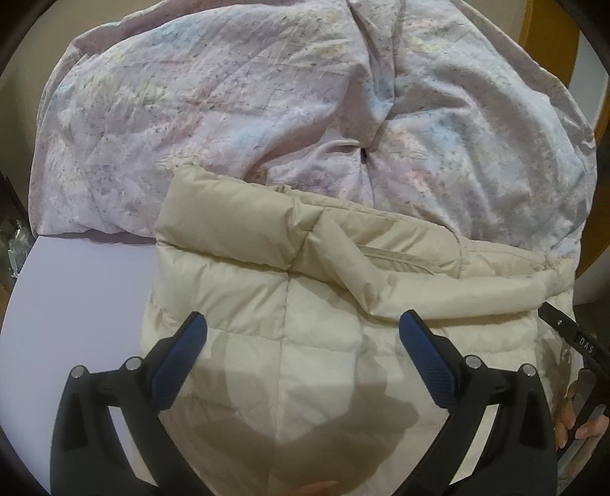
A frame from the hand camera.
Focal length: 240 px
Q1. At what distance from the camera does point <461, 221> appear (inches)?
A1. Roughly 8.5 inches.

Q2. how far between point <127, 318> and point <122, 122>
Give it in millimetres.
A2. Roughly 204 millimetres.

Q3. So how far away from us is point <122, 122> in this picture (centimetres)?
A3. Roughly 15.8 centimetres.

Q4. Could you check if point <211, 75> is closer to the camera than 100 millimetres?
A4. No.

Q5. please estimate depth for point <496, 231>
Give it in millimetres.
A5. Roughly 227 millimetres.

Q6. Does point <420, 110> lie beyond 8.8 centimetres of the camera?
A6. Yes.

